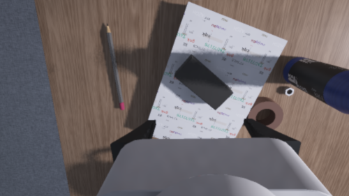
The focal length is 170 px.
The in-plane displacement between the gripper axis and the book amounts to 50 mm to the right and 34 mm up.
The in-plane displacement between the gripper axis and the pencil amounts to 127 mm to the left and 19 mm up.
The in-plane displacement between the gripper axis and the block amounts to 11 mm to the right and 8 mm up.
The in-plane displacement between the gripper axis and the bottle amounts to 150 mm to the right and 21 mm up.
For alignment with the roll of tape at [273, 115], the direction of travel is right.
The axial distance from the jaws to the block is 88 mm.
The along-axis distance from the fingertips to the book works out to 112 mm.
